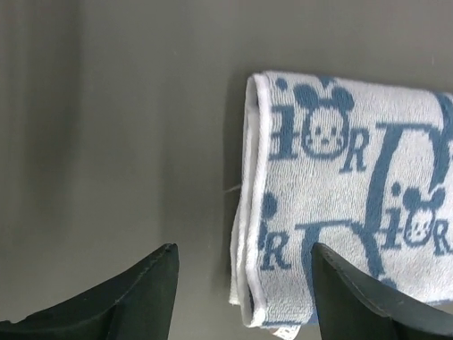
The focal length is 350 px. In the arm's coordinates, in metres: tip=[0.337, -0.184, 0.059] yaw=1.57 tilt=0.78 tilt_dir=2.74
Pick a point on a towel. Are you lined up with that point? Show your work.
Towel: at (400, 177)
Going straight down, the gripper lands at: (215, 230)
Gap right in the image: about 0.101 m
Gap up in the image: about 0.027 m
Image right, in the arm's axes = (cos(yaw), sin(yaw)) = (cos(1.57), sin(1.57)) = (0.001, 1.000)
Image up, in the arm's axes = (-sin(yaw), cos(yaw)) = (-1.000, 0.001)
Move = gap right * image right + gap up * image up = 0.101 * (0.001, 1.000) + 0.027 * (-1.000, 0.001) = (-0.027, 0.101) m
New position = tip + move = (0.337, -0.184) + (-0.027, 0.101) = (0.310, -0.083) m
Distance to move = sqrt((-0.027)^2 + 0.101^2) = 0.105 m
Lined up (within 0.02 m)? 0.105 >= 0.02, so no
